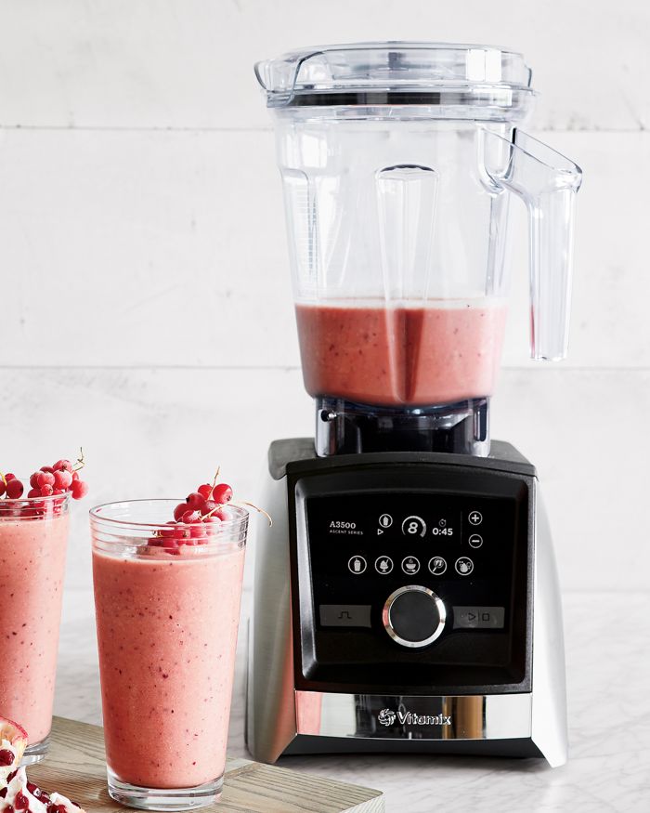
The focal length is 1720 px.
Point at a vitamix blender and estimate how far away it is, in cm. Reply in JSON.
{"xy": [409, 411], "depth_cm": 107.2}
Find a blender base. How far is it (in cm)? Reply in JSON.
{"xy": [357, 650], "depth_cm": 102.0}
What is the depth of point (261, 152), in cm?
141.9
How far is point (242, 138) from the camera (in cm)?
141.7
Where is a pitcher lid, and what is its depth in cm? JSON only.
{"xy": [396, 75], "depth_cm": 107.3}
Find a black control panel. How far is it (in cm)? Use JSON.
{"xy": [412, 580], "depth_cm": 102.2}
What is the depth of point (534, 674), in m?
1.012
